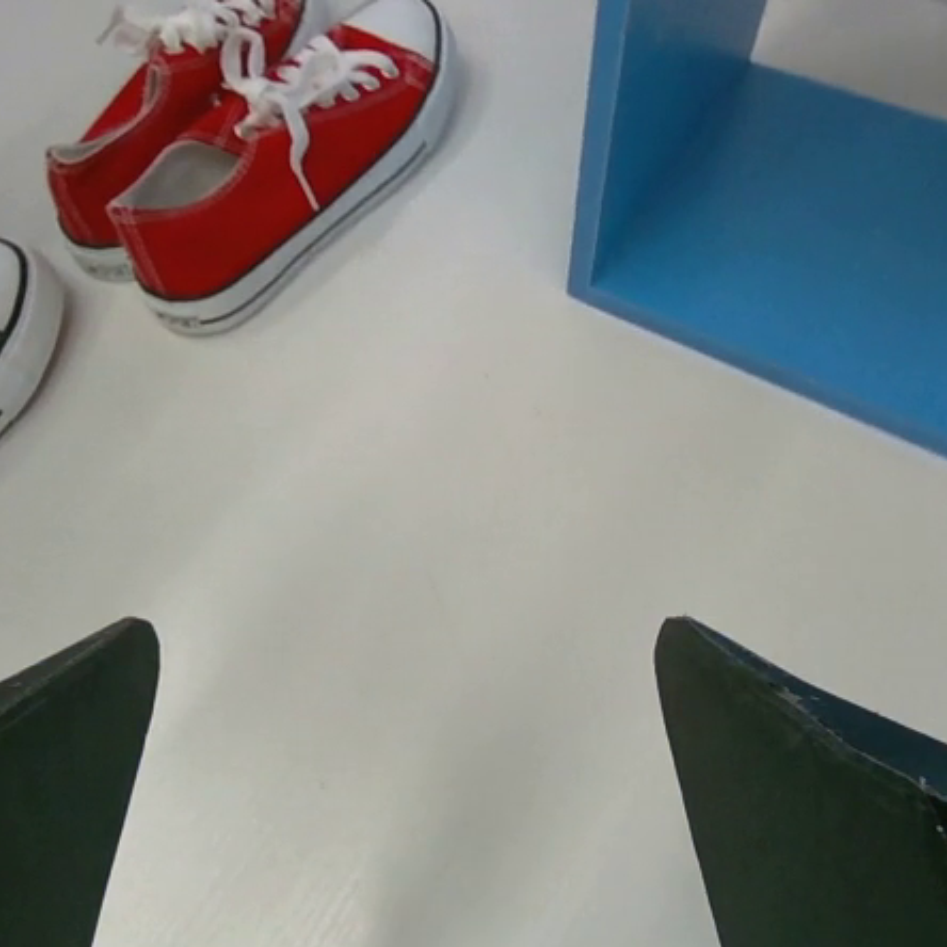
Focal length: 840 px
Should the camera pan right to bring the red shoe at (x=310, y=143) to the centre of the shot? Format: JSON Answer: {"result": "no"}
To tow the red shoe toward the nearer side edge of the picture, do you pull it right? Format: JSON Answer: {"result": "no"}
